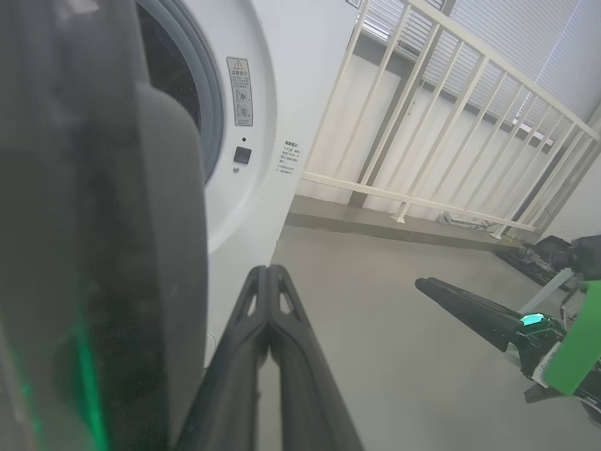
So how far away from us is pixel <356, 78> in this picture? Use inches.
In this image, the depth of pixel <356, 78> is roughly 50.5 inches.
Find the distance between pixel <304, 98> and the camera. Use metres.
From the lens, pixel <304, 98> is about 0.396 metres away.
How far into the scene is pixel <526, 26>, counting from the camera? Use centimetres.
Pixel <526, 26> has a depth from the camera of 149.8 centimetres.
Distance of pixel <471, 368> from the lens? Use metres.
Pixel <471, 368> lies at roughly 0.937 metres from the camera.
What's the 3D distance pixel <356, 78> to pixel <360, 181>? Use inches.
The real-world distance between pixel <356, 78> and pixel <360, 181> is approximately 19.3 inches.
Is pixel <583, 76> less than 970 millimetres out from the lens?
no
